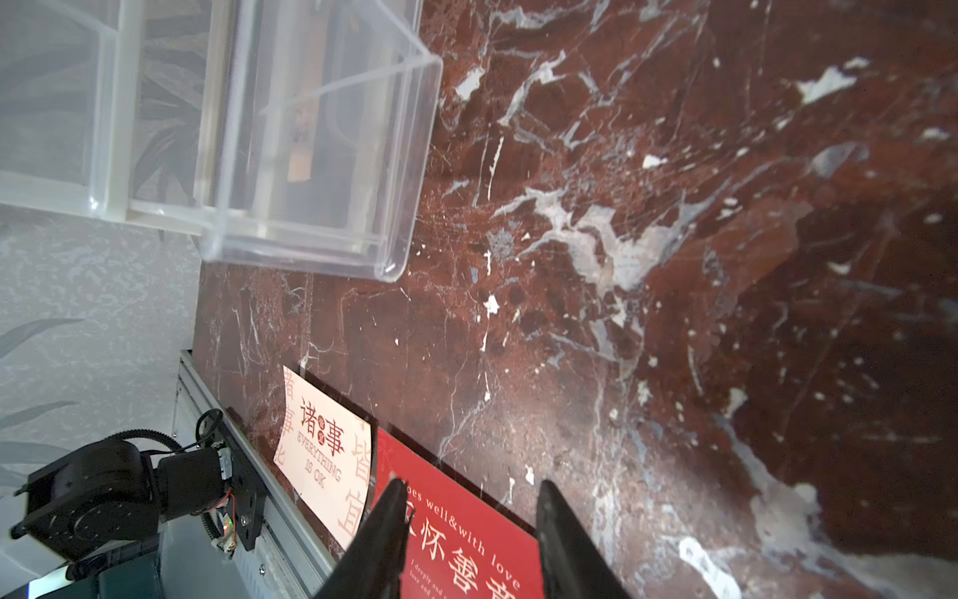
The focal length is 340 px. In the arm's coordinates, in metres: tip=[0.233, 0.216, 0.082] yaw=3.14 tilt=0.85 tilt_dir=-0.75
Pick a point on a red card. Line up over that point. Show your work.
Red card: at (470, 554)
Spot straight below the gripper: (576, 432)
Error right in the picture ≈ -0.061 m
Error up in the picture ≈ -0.072 m
Picture right, in the arm's axes = (cos(yaw), sin(yaw)) = (cos(3.14), sin(3.14)) = (-1.000, 0.002)
Picture up, in the arm's axes = (-sin(yaw), cos(yaw)) = (-0.002, -1.000)
Move = error right * picture right + error up * picture up = -0.061 * (-1.000, 0.002) + (-0.072) * (-0.002, -1.000) = (0.061, 0.072) m
Goal = tip + move = (0.233, 0.216) + (0.061, 0.072) = (0.294, 0.288) m
Length of the move = sqrt(0.061^2 + 0.072^2) = 0.094 m
Lined up already (within 0.02 m)? 0.094 >= 0.02, so no
